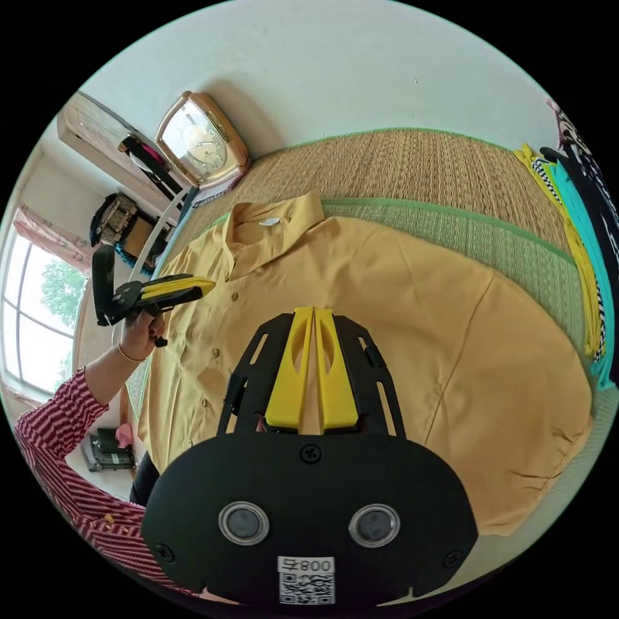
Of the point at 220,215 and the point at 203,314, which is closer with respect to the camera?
the point at 203,314

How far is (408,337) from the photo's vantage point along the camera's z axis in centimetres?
16.0

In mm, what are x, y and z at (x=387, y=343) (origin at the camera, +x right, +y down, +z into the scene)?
(74, 29, 168)

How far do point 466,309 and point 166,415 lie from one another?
0.571 m

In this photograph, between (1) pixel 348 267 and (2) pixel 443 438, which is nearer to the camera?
(2) pixel 443 438

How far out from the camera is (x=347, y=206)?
251 mm

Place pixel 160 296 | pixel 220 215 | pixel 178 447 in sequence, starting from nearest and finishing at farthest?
pixel 160 296
pixel 178 447
pixel 220 215

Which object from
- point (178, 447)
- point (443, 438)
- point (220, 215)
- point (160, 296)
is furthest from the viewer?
point (220, 215)

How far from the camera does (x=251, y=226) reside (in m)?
0.329

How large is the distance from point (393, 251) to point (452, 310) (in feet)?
0.289

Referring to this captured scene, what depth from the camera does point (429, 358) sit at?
0.479 ft

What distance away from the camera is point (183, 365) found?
311mm

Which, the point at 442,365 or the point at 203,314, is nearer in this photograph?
the point at 442,365

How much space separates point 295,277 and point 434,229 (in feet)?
0.645

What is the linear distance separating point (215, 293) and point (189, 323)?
0.096 m

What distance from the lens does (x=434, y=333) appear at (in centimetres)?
14.9

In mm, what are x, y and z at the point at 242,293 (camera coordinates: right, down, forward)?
(-116, -34, 286)

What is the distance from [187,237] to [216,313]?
44.2cm

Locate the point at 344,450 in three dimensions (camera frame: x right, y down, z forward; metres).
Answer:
(0.010, 0.041, 0.045)

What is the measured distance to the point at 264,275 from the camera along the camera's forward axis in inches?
10.69

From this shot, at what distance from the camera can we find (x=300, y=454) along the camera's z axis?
44mm

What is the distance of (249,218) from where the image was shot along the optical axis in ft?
1.110

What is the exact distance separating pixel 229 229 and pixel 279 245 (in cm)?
13.1
